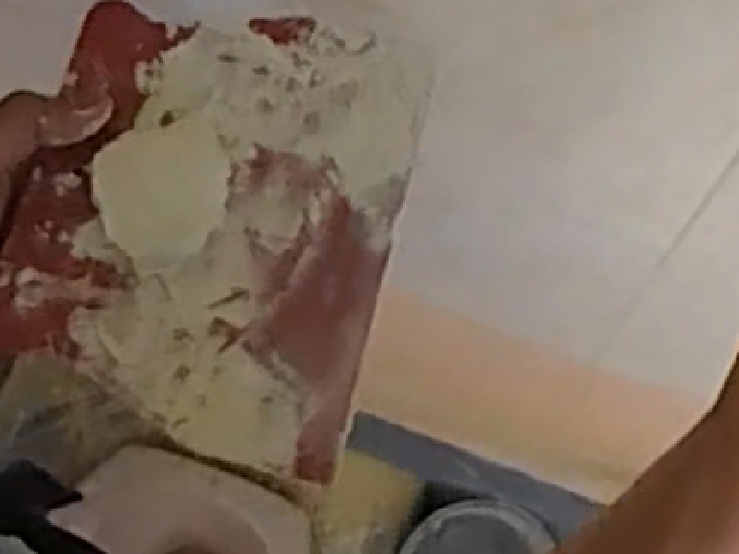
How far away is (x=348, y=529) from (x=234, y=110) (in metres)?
1.256

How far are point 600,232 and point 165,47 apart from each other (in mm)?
256

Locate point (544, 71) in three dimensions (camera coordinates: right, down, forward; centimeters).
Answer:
(7.1, -8.3, 47.9)

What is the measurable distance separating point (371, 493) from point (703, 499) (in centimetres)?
141.1

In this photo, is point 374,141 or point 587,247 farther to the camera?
point 587,247

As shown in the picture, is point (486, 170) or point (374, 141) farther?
point (486, 170)

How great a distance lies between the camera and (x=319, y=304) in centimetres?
44.2

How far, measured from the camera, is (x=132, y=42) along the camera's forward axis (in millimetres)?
454

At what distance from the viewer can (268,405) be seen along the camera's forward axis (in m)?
0.430

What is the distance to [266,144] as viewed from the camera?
17.90 inches

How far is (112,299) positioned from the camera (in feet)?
1.409

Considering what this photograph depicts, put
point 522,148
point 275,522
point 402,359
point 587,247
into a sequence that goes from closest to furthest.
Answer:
point 522,148 < point 587,247 < point 402,359 < point 275,522

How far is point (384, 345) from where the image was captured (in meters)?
1.097

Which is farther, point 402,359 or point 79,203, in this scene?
point 402,359

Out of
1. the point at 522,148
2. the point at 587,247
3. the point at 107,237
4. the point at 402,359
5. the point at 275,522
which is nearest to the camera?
the point at 107,237

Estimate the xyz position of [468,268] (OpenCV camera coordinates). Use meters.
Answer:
(0.063, -0.005, 0.753)

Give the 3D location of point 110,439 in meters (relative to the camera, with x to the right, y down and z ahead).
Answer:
(-0.362, 0.228, 1.688)

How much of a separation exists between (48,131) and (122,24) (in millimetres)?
55

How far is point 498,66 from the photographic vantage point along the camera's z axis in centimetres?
49.3

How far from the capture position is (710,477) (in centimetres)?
25.5

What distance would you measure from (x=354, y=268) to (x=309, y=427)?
0.062m

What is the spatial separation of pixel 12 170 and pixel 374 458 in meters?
1.249

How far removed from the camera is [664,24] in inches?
16.37
